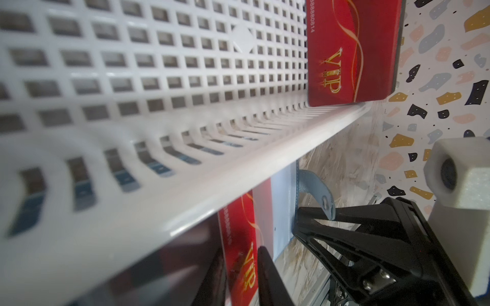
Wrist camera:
Give the depth of the white perforated basket seen at (155,112) relative to the camera.
~0.070m

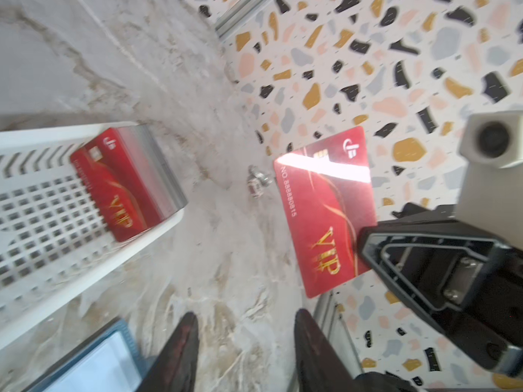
Give the depth of the white basket seen at (2,242) relative to the camera.
~0.171m

